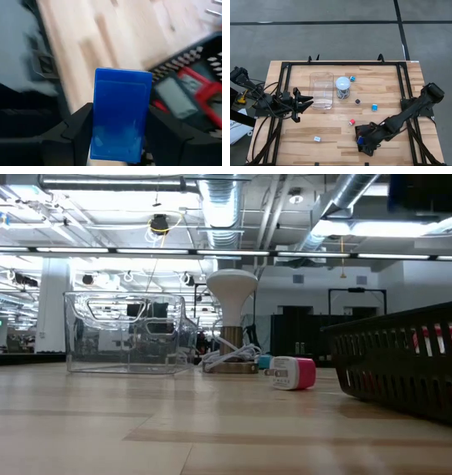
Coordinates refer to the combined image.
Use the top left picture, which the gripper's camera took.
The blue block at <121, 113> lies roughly 0.7 inches from the fingertips.
